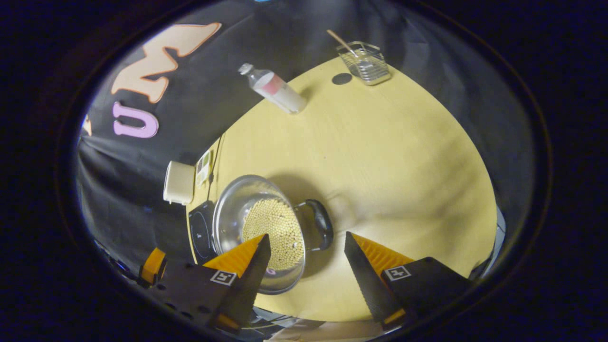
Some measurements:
How big is the depth gap between pixel (220, 138) and pixel (294, 144)? Reply in plain English.

My estimate is 25.8 centimetres.

in the picture how much farther away pixel (234, 127) is than pixel (316, 144)
Reply in plain English.

Estimated 23.7 centimetres.

how far pixel (359, 139) from pixel (181, 196)
Reply in plain English.

Close to 80.7 centimetres.

Which is farther out, pixel (181, 196) or pixel (420, 191)? Reply in plain English.

Pixel (181, 196) is the farther one.

distance from camera to pixel (359, 139)? Reply in plain English.

The camera is 23.4 centimetres from pixel (359, 139).

